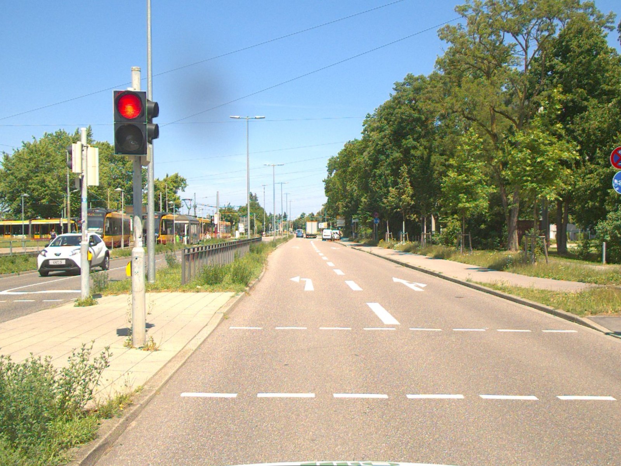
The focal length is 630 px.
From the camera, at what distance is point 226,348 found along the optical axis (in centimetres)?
817

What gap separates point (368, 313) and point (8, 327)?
6003mm

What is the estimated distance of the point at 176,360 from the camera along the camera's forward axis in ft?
23.6

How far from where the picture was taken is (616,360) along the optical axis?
7535 millimetres

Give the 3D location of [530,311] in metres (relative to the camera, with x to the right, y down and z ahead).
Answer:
(4.27, 1.44, 12.11)

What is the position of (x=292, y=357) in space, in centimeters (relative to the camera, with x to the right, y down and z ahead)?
(-22, 143, 758)

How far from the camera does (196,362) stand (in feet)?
23.9

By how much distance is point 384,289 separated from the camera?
1636 centimetres

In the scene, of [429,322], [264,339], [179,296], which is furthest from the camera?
[179,296]

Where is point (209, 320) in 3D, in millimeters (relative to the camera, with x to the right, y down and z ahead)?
(-1638, 1355, 10211)

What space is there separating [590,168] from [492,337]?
2695cm

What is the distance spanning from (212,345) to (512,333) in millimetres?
4486

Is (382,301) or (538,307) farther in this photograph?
(382,301)

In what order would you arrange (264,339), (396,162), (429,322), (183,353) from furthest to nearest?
(396,162), (429,322), (264,339), (183,353)

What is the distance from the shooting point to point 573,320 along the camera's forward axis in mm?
10846

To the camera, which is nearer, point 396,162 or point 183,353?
point 183,353

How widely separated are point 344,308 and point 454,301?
2879 millimetres

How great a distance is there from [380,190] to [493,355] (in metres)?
51.7

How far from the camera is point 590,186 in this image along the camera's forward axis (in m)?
31.4

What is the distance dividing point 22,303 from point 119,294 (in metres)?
2.08

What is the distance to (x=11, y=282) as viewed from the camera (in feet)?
68.5

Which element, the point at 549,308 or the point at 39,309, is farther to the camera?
the point at 39,309

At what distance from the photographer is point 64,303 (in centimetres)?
1375
